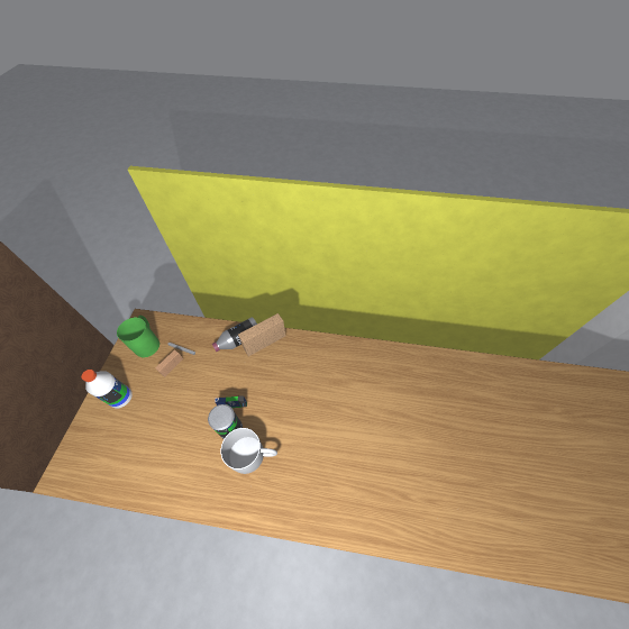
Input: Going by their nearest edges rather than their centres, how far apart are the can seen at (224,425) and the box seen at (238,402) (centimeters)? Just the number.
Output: 2.7
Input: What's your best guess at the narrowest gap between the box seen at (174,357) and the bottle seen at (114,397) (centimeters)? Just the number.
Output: 9.2
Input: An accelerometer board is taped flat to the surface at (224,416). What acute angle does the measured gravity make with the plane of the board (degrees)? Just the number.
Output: 90
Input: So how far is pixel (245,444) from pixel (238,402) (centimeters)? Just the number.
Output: 11.3
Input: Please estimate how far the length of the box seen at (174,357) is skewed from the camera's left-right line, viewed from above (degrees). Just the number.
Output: 54
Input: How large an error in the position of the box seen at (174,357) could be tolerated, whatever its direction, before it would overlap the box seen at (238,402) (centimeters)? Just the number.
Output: 20.3
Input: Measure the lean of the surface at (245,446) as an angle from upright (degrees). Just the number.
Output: 90
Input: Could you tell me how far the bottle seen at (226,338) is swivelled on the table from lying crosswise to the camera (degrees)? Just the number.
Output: 33
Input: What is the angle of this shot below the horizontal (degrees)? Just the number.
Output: 56
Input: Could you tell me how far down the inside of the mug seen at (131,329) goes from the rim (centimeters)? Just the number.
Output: 10.4
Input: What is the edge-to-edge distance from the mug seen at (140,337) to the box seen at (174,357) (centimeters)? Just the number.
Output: 7.2
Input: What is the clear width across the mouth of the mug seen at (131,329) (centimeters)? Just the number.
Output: 8.1
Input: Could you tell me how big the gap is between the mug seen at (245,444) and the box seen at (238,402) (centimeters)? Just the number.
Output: 8.4
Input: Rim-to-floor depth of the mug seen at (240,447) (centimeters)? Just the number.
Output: 8.4
